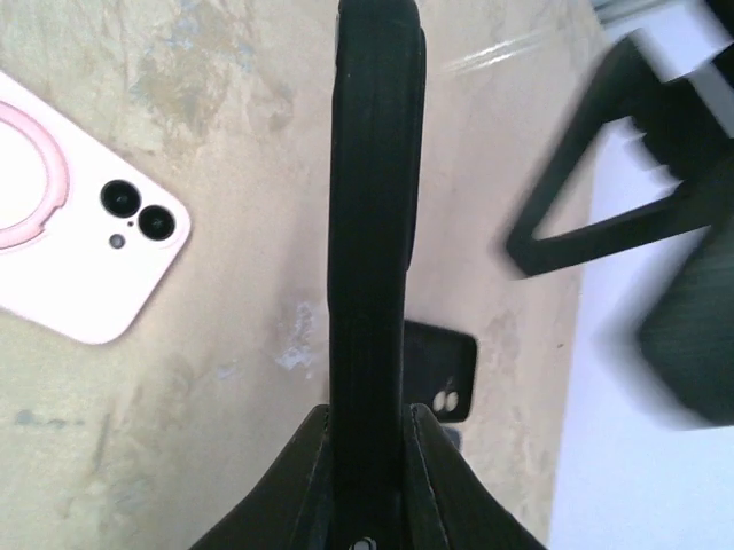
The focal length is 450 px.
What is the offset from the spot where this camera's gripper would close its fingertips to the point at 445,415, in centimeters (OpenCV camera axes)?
(6.6, 8.8, 28.5)

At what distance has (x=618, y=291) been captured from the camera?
1.828 ft

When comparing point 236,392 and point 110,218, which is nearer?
point 110,218

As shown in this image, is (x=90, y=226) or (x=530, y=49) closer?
(x=90, y=226)

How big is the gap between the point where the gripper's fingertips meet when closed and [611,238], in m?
0.10

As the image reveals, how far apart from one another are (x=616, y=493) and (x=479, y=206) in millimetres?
366

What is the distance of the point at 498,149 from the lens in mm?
437

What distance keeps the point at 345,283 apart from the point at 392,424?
0.077 ft

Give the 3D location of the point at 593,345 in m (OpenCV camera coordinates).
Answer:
(0.284, 0.091, 0.560)

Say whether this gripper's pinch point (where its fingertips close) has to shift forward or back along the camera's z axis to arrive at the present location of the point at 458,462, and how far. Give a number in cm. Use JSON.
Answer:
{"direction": "back", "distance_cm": 2.9}

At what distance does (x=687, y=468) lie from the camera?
1.518ft

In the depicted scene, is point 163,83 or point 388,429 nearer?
point 388,429

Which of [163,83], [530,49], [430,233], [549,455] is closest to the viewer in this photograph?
[163,83]

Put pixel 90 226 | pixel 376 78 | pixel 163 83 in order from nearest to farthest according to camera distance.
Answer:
pixel 376 78, pixel 90 226, pixel 163 83

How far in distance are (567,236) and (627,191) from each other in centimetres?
53.1

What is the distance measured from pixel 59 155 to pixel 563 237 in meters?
0.19

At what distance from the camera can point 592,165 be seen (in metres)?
0.61

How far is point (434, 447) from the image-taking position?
0.07 m

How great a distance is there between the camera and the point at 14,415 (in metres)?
0.18

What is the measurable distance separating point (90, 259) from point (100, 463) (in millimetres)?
93

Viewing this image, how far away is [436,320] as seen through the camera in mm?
371

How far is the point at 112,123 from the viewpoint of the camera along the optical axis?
0.20 meters

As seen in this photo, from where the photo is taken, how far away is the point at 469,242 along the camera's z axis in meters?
0.40

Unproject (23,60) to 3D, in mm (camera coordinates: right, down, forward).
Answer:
(-138, -85, 179)

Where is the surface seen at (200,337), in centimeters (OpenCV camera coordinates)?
(-8.6, 3.4, 23.2)

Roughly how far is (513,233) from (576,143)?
33 millimetres

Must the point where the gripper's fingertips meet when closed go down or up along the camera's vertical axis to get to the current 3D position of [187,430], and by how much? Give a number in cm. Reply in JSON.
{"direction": "down", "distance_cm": 4.7}
